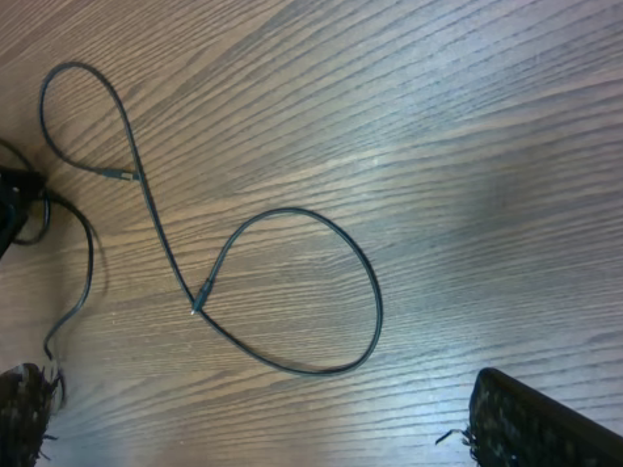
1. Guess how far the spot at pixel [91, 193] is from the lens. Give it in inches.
16
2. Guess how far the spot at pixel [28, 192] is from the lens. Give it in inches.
15
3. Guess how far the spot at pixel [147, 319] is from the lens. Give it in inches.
17
